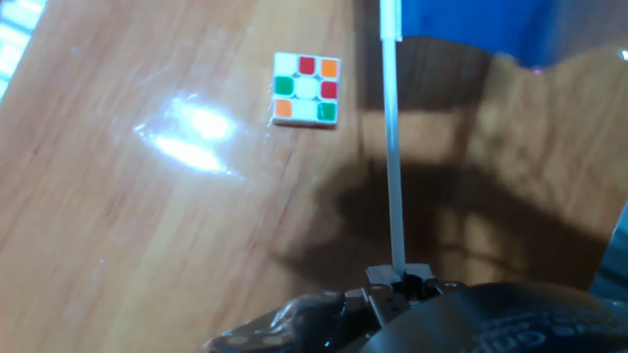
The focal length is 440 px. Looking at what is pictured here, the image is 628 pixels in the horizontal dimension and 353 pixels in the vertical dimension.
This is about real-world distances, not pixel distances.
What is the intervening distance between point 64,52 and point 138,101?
75 millimetres

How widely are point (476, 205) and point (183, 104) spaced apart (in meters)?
0.31

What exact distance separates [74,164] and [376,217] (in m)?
0.28

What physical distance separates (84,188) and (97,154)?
0.03 meters

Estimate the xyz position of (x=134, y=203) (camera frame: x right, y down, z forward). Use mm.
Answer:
(-170, 22, 409)

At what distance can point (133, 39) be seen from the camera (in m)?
0.40

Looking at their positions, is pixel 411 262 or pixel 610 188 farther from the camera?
pixel 610 188

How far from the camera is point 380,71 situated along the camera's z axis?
0.44 metres

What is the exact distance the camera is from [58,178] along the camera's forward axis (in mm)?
397

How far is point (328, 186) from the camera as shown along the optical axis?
436mm

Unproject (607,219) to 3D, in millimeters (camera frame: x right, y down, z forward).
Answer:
(312, 43, 484)

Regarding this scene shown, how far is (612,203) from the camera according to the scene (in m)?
0.48

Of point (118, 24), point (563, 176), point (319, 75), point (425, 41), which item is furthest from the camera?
point (563, 176)

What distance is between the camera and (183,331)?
1.382 feet

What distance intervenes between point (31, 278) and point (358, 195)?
308mm

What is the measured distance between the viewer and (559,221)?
0.47 meters

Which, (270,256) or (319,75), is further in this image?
(270,256)

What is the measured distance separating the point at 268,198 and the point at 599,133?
35.9cm

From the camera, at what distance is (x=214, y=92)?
416 mm

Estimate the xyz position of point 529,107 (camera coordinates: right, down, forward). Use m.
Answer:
(0.217, -0.075, 0.464)

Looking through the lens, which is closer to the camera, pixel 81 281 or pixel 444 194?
pixel 81 281

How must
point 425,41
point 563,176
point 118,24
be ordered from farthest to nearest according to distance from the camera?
point 563,176
point 425,41
point 118,24

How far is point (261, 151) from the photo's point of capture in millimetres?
425
